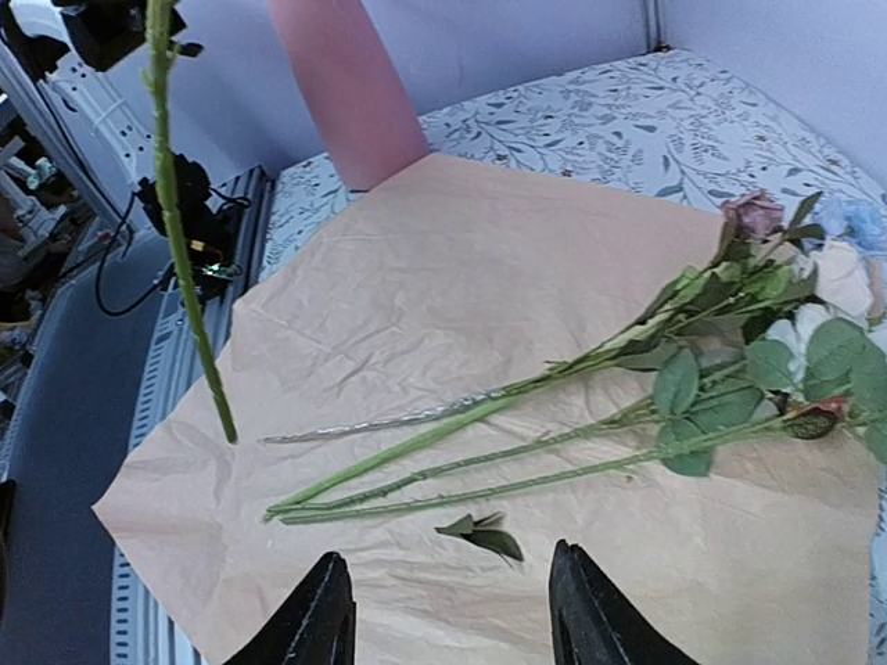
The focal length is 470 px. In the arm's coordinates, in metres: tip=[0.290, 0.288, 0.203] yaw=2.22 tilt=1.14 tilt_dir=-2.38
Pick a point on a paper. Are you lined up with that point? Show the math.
Paper: pixel (469, 273)
Going straight down, the gripper lands at: (531, 617)
Offset right in the picture: about -0.025 m
Offset up in the picture: about 0.279 m
Picture right, in the arm's axes = (cos(yaw), sin(yaw)) = (cos(2.22), sin(2.22)) = (-0.605, 0.797)
Picture up, in the arm's axes = (-sin(yaw), cos(yaw)) = (-0.797, -0.605)
Move = offset right * picture right + offset up * picture up = -0.025 * (-0.605, 0.797) + 0.279 * (-0.797, -0.605) = (-0.207, -0.189) m
New position = tip + move = (0.290, 0.288) + (-0.207, -0.189) = (0.083, 0.099) m
Distance to move = sqrt((-0.207)^2 + (-0.189)^2) = 0.280 m
Lined up (within 0.02 m)? 0.280 >= 0.02, so no
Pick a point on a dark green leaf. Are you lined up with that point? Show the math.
Dark green leaf: pixel (808, 204)
Going straight down, the gripper lands at: (531, 617)
Offset right in the picture: about 0.251 m
Offset up in the picture: about 0.221 m
Picture right, in the arm's axes = (cos(yaw), sin(yaw)) = (cos(2.22), sin(2.22)) = (-0.605, 0.797)
Picture up, in the arm's axes = (-sin(yaw), cos(yaw)) = (-0.797, -0.605)
Move = offset right * picture right + offset up * picture up = 0.251 * (-0.605, 0.797) + 0.221 * (-0.797, -0.605) = (-0.328, 0.066) m
New position = tip + move = (0.290, 0.288) + (-0.328, 0.066) = (-0.038, 0.354) m
Distance to move = sqrt((-0.328)^2 + 0.066^2) = 0.335 m
Lined up (within 0.02 m)? 0.335 >= 0.02, so no
